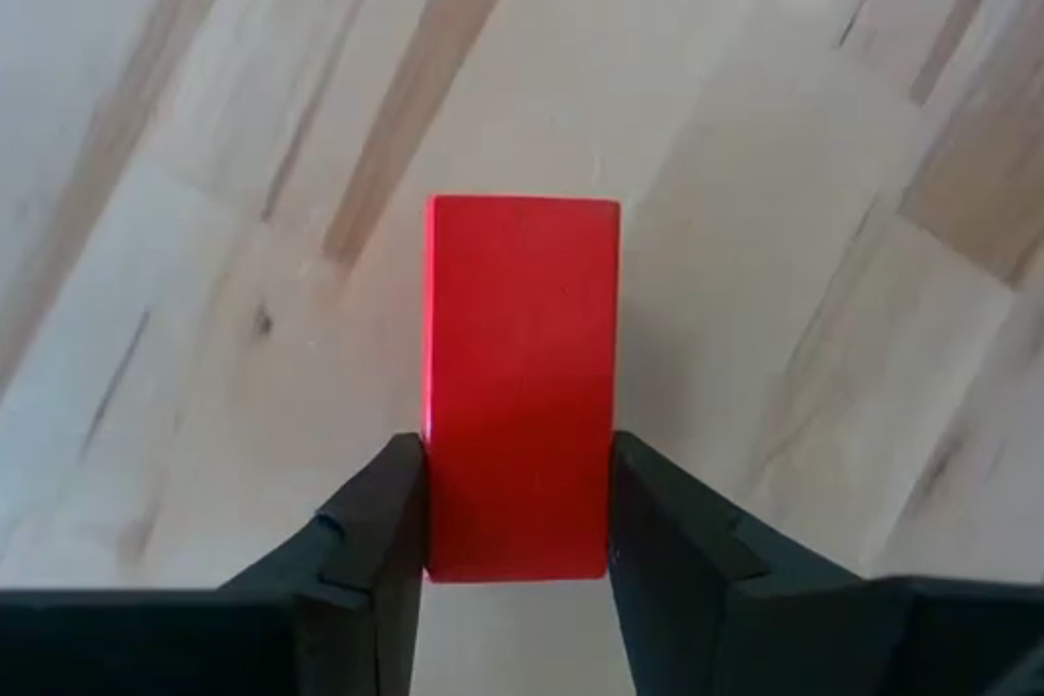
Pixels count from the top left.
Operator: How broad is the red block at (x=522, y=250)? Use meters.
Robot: about 0.03 meters
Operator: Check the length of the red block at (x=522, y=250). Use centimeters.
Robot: about 6 centimeters
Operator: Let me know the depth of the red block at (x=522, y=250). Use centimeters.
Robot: about 9 centimeters
